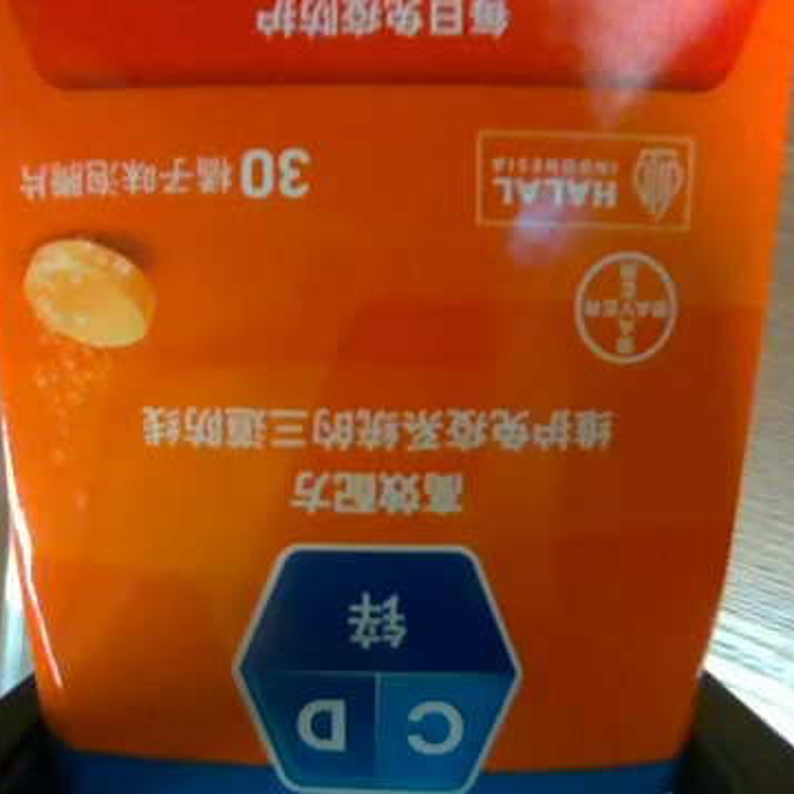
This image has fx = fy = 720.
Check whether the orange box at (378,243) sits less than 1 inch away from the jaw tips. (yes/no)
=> No
